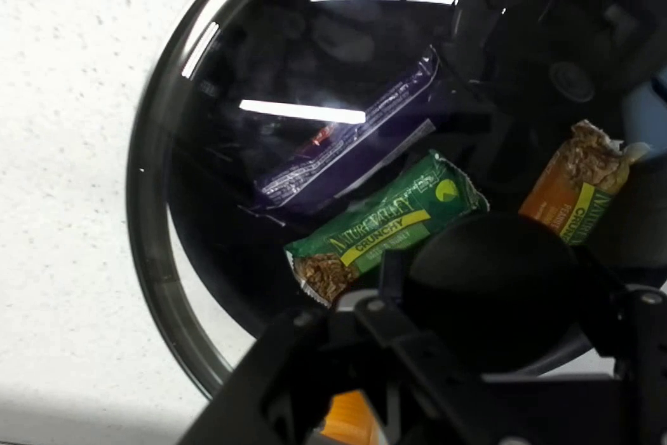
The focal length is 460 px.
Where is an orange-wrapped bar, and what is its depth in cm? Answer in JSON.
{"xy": [567, 185], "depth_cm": 27.2}
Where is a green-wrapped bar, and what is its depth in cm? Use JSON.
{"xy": [396, 223], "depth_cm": 28.4}
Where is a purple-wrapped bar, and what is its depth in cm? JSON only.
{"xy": [351, 146], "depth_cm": 25.3}
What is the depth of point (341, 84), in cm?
25.5
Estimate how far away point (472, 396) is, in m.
0.08
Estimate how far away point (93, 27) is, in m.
0.25
